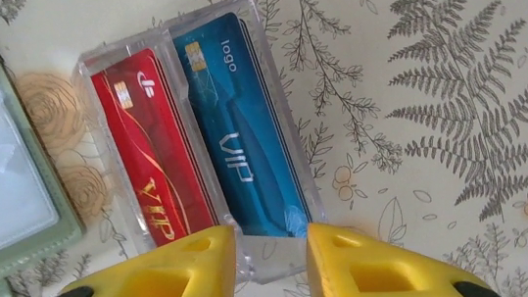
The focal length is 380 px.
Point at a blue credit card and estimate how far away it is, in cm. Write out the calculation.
Position in the image: (228, 94)
Edges: (205, 23), (275, 236)
Size in the image = √((275 - 205)² + (236 - 23)²) = 224 px
True size ≈ 8.5 cm
Distance = focal length × true size / size in the image = 380 × 8.5 / 224 = 14.4 cm
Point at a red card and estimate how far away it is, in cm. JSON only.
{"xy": [145, 125], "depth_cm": 15.1}
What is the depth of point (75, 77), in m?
0.182
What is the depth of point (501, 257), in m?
0.226
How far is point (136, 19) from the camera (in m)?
0.186
